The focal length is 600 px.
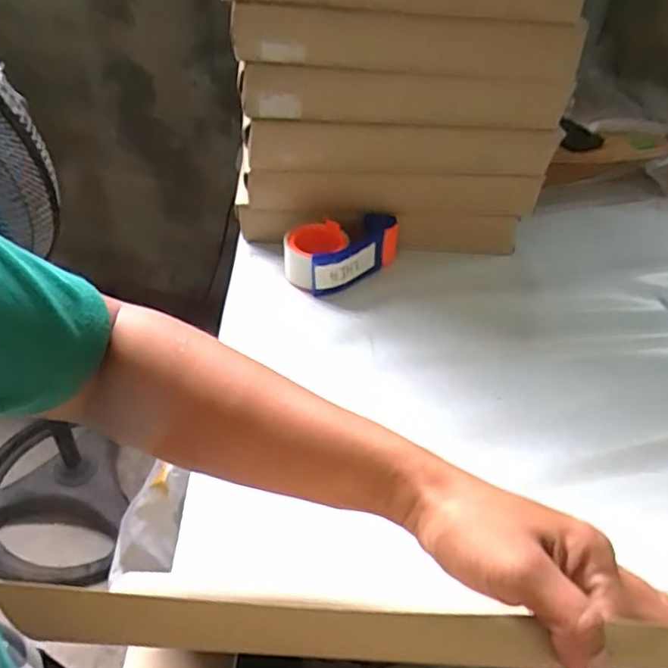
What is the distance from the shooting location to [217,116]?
49.38 inches

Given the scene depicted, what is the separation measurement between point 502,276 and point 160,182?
90.6 cm

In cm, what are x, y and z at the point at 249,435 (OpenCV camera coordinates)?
(-4.4, 5.3, 31.4)

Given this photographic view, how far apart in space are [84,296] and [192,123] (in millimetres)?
1071

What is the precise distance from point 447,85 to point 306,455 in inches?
20.94

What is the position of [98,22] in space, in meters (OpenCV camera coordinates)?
(-0.451, -0.597, 1.143)

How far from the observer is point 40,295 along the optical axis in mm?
282

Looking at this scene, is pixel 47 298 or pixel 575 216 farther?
pixel 575 216

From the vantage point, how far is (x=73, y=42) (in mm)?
1173

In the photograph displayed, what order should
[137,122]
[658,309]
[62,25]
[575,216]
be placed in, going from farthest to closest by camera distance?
1. [137,122]
2. [62,25]
3. [575,216]
4. [658,309]

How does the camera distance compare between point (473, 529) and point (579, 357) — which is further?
point (579, 357)

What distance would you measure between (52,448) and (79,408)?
3.944 feet

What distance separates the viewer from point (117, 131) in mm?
1313

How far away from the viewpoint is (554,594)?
9.30 inches

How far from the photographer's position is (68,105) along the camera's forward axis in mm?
1274

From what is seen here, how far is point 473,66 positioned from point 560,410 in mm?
383

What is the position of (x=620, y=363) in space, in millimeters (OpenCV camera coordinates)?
(326, 34, 688)

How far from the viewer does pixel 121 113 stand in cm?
128.7

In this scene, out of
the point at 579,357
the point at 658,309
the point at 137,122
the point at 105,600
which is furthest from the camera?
the point at 137,122

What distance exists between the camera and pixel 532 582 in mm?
239

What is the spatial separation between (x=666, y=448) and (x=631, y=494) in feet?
0.292

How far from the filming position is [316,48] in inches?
24.57

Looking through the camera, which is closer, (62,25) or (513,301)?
(513,301)
